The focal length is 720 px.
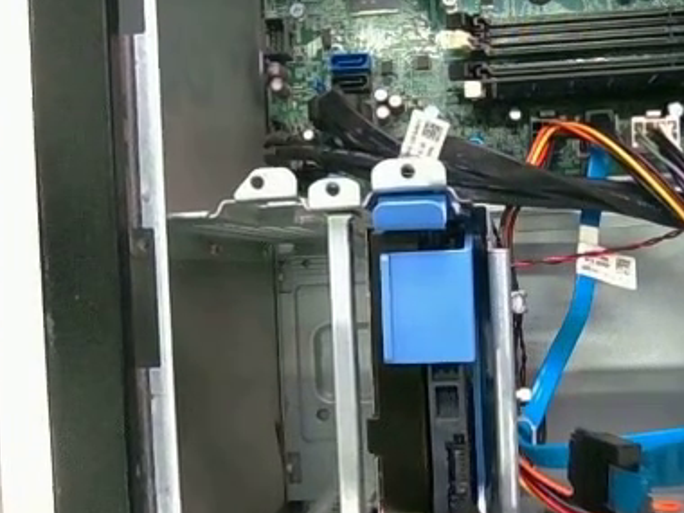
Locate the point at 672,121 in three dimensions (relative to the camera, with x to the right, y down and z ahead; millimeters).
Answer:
(128, -53, 265)

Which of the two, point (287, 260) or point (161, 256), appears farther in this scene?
point (287, 260)

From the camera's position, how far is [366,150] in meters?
0.26

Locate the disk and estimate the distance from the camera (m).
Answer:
[423,297], 0.166 m

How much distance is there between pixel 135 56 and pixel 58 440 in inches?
3.48

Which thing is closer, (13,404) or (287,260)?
(287,260)

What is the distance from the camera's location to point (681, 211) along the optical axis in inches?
9.18

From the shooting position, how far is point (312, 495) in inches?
12.94

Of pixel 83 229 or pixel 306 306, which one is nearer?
pixel 83 229

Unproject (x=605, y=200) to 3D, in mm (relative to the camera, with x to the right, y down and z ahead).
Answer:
(92, -20, 241)

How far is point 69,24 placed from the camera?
167mm

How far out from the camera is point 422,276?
6.53 inches

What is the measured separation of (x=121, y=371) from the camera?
0.538 ft

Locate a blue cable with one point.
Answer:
(557, 350)

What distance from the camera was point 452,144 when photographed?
0.24 metres

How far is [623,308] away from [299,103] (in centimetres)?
16.9

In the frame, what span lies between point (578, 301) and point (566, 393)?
8.3 centimetres

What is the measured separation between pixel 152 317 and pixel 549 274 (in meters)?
0.20

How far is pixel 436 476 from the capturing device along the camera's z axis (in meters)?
0.17
